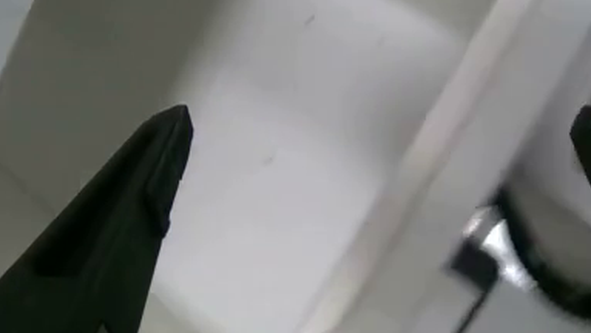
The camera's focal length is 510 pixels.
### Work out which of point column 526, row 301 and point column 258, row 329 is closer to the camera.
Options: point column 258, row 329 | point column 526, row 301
point column 258, row 329

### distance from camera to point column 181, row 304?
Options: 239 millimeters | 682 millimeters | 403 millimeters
403 millimeters

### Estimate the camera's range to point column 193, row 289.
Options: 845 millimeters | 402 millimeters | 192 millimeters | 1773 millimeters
402 millimeters

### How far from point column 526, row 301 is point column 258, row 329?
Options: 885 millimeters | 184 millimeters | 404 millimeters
404 millimeters

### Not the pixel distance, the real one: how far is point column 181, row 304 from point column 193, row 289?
15 millimeters

